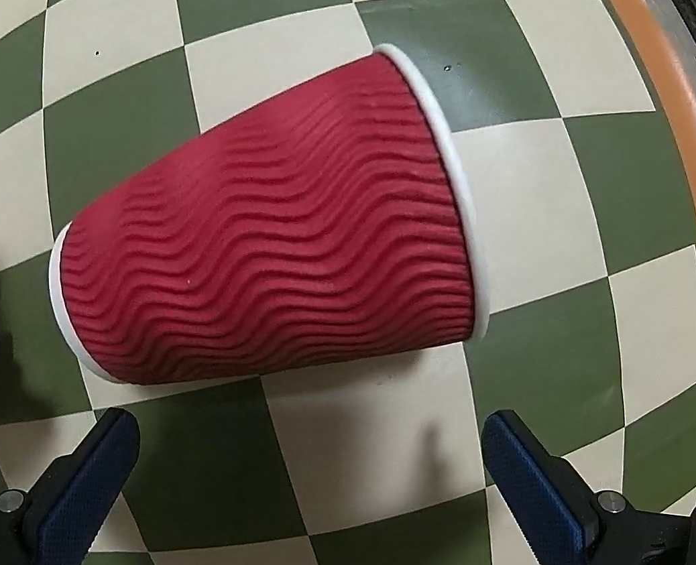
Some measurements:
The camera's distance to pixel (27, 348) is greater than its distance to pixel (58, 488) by 7.7 centimeters.
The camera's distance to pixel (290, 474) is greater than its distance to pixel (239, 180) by 6.2 centimeters.
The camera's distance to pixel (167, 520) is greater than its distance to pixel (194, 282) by 5.8 centimeters.
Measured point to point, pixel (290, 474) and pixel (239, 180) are 11.6 centimeters apart.
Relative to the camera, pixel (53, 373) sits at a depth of 14.2 centimeters.
